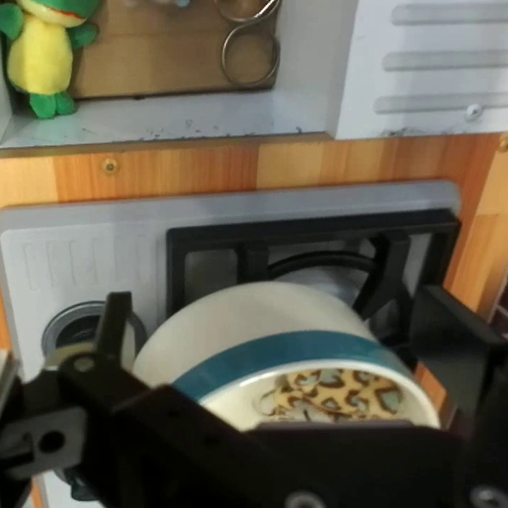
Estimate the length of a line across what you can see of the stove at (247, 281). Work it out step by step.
Physical span ≈ 20.4 cm
Endpoints: (3, 295), (445, 271)
Span in the image = √((445 - 3)² + (295 - 271)²) = 443 px
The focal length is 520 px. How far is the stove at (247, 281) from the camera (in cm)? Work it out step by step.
Depth = focal length × physical span / span in the image = 520 × 20.4 / 443 = 23.9 cm
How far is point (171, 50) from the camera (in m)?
0.272
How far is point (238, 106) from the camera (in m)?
0.272
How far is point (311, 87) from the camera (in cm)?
25.2
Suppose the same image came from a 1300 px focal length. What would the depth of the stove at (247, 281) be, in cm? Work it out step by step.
Depth = focal length × physical span / span in the image = 1300 × 20.4 / 443 = 59.9 cm
